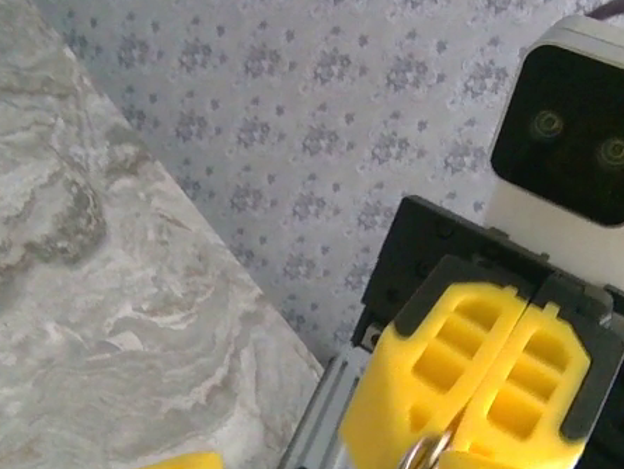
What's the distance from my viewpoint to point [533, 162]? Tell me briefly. From where the picture was taken, point [533, 162] is about 5.5 in away.
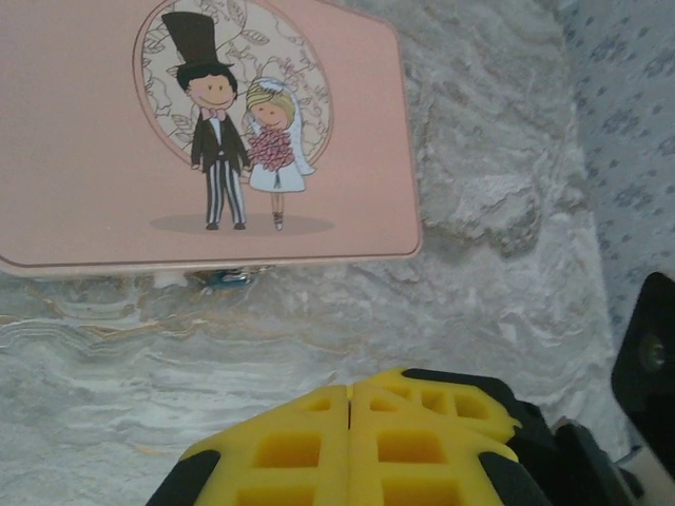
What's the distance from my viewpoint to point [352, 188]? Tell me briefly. From where the picture was taken, point [352, 188] is about 10.8 in away.
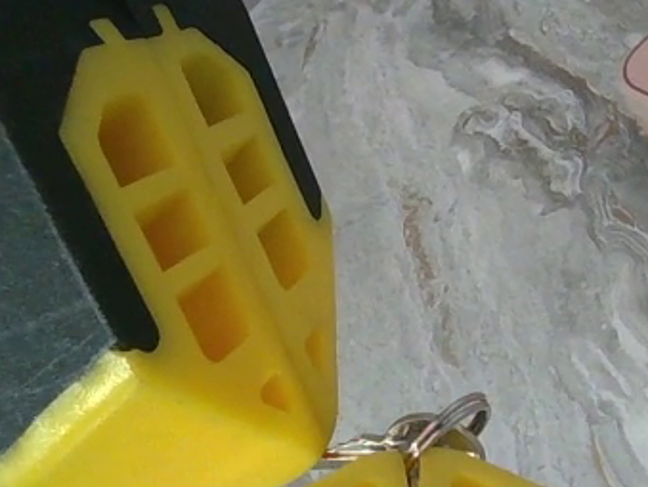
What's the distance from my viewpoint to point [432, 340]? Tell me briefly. From where the picture was taken, point [432, 340] is about 14.8 in away.
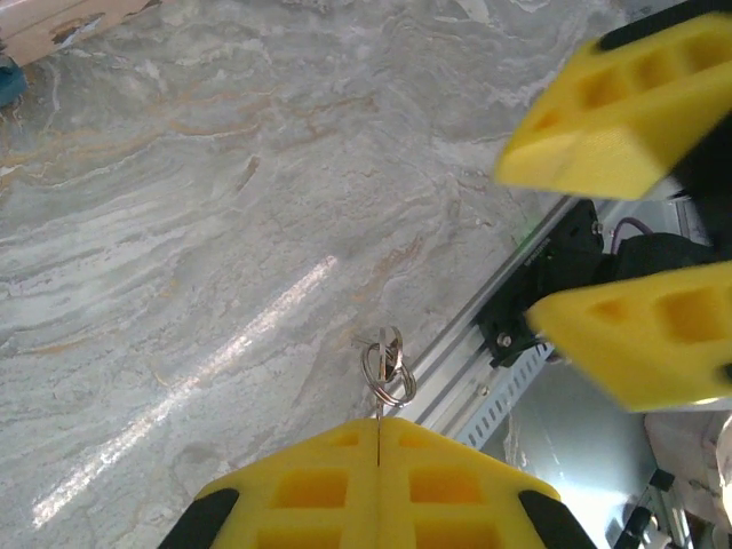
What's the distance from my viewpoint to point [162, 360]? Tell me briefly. From where the picture was taken, point [162, 360] is about 9.9 in away.
